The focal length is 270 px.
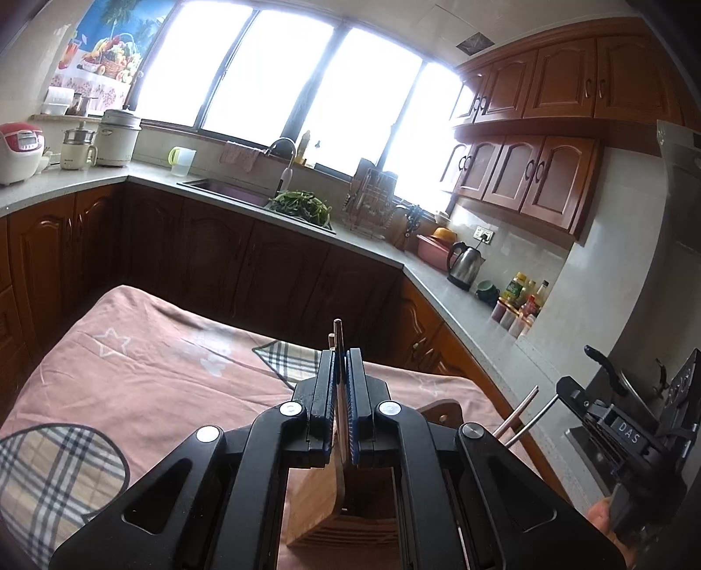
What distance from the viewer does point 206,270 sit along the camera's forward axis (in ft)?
3.803

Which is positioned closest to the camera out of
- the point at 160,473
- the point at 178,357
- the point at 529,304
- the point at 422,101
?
the point at 160,473

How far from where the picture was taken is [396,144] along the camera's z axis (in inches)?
67.55

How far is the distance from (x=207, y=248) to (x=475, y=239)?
1.555 m

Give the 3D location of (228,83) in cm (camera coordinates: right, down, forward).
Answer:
(-76.5, -142.8, 137.8)

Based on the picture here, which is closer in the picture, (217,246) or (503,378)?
(503,378)

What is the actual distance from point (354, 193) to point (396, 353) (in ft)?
2.945

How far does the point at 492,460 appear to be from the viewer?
55 millimetres

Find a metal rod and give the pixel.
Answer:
[537,417]

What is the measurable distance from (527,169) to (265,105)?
163.0 cm

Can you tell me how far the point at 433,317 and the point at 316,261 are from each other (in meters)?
0.565

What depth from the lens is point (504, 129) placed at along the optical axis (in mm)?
1005

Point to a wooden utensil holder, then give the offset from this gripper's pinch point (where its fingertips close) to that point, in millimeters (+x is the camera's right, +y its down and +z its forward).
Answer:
[322,504], offset (-9, 108, 6)

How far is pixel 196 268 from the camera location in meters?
1.148

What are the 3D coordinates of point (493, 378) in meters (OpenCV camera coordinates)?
(0.391, 0.226, 0.570)

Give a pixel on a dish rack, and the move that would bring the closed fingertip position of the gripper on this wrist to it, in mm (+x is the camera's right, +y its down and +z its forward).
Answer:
(373, 201), offset (204, -526, 1359)

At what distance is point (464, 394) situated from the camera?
1.673 ft

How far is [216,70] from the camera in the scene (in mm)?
1302

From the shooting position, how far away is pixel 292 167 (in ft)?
4.842

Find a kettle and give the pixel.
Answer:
(465, 263)

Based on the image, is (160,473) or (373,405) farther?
(373,405)

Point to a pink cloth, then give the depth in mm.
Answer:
[145, 364], 279 mm
